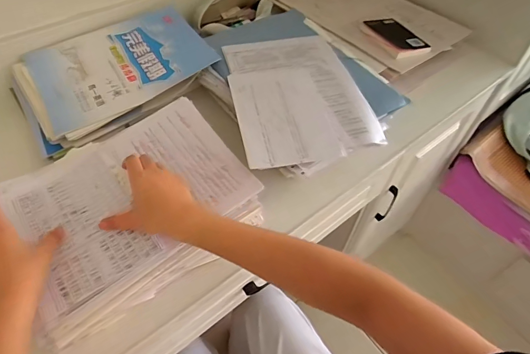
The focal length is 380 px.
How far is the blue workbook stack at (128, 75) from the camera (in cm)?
67.3
